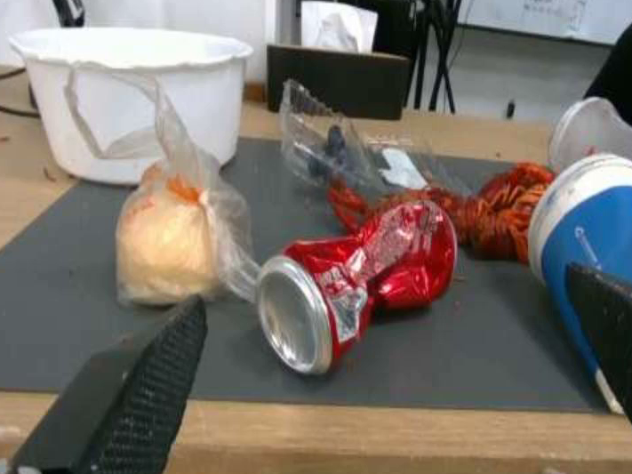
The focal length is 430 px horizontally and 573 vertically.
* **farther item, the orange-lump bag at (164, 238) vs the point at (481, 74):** the point at (481, 74)
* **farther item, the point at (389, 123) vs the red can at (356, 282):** the point at (389, 123)
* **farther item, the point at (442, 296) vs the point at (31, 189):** the point at (31, 189)
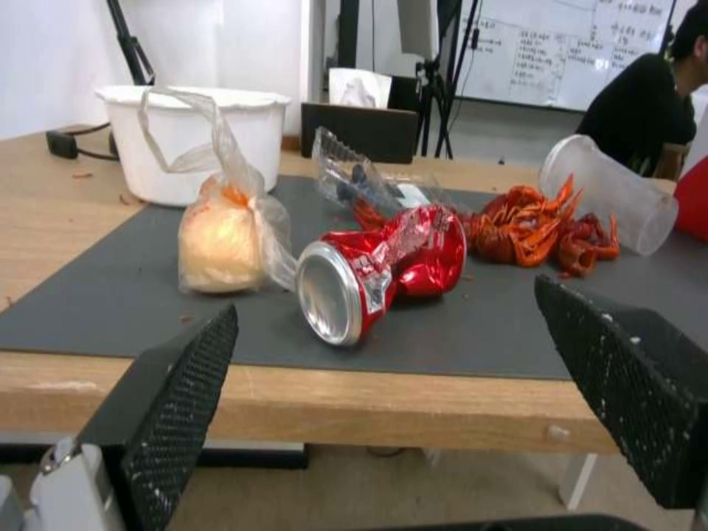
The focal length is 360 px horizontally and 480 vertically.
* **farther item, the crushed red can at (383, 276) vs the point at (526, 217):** the point at (526, 217)
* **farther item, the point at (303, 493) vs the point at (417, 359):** the point at (303, 493)
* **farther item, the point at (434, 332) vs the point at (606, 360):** the point at (434, 332)
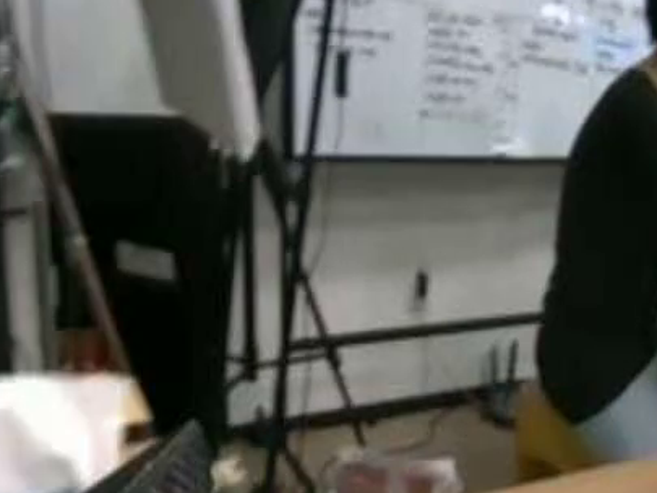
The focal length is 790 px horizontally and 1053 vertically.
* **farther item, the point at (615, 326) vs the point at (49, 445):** the point at (615, 326)
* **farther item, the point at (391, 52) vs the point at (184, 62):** the point at (391, 52)
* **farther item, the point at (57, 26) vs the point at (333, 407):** the point at (333, 407)
